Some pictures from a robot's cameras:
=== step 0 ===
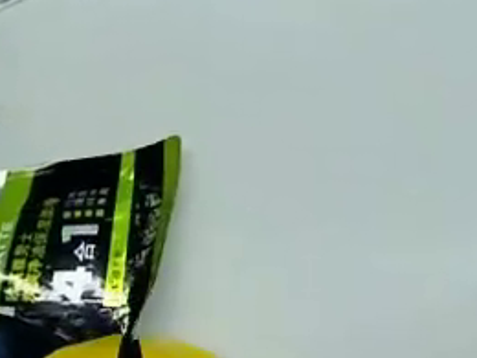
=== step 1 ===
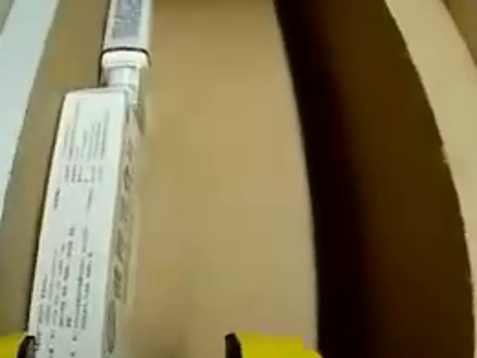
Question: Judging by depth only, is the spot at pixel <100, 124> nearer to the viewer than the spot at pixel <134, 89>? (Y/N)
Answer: Y

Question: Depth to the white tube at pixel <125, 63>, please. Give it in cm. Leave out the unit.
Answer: 20.6

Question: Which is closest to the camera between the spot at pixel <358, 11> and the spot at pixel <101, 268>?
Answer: spot at pixel <101, 268>

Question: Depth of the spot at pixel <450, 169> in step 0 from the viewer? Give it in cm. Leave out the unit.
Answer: 14.0

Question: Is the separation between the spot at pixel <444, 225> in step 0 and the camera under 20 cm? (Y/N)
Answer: Y

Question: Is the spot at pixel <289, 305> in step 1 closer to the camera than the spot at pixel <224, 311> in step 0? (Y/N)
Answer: N

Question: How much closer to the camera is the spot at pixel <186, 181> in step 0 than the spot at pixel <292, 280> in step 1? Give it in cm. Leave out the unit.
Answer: 3.4

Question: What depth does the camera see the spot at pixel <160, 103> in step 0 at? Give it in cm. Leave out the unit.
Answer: 18.8

